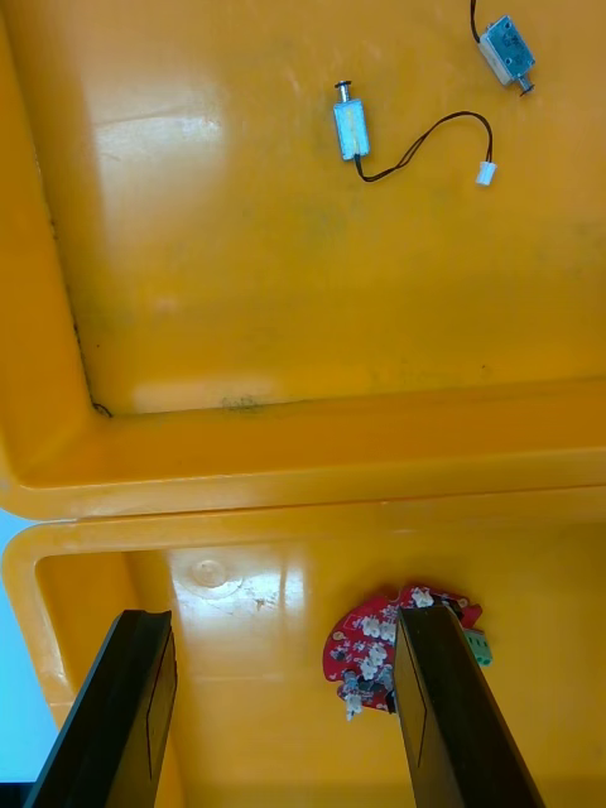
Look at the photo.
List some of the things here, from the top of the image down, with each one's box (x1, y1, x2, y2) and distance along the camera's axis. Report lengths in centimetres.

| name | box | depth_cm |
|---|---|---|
| yellow plastic bin | [0, 0, 606, 519] | 22.4 |
| small metal solenoid | [478, 15, 535, 95] | 18.5 |
| small metal solenoid | [333, 81, 370, 160] | 19.6 |
| yellow plastic bin | [4, 491, 606, 808] | 28.2 |
| green terminal block | [463, 629, 492, 667] | 27.3 |

